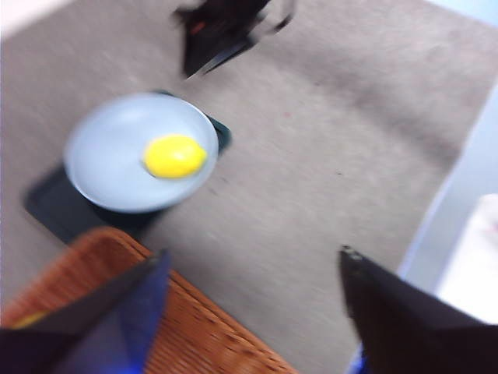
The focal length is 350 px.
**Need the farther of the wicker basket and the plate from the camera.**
the plate

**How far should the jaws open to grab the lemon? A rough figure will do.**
82mm

